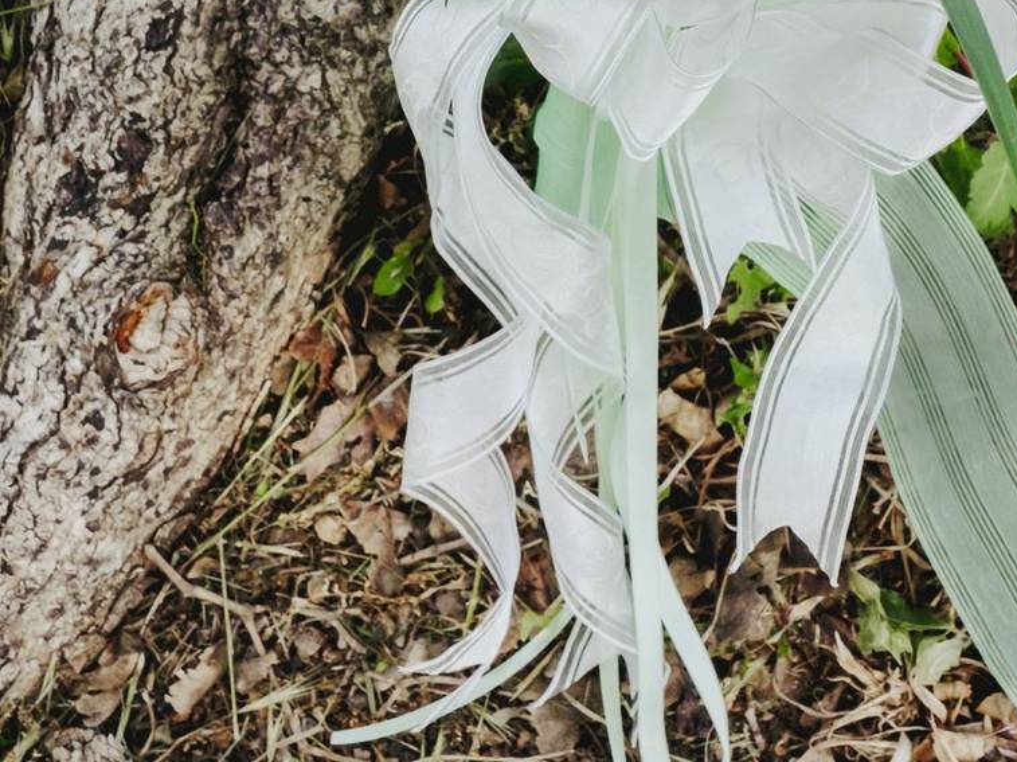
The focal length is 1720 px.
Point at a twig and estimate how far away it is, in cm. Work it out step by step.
Pixel: (206, 596)
Edges: (144, 551), (263, 643)
Apparent size = √((263 - 144)² + (643 - 551)²) = 150 px
Real size ≈ 6.7 cm
Depth = focal length · real size / apparent size = 1720 · 6.7 / 150 = 76.8 cm
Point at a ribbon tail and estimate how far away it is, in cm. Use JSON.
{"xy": [996, 452], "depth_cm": 67.1}
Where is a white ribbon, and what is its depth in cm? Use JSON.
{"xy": [732, 183], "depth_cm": 60.6}
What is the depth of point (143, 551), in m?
0.75
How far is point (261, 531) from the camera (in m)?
0.77
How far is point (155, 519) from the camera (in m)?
0.74
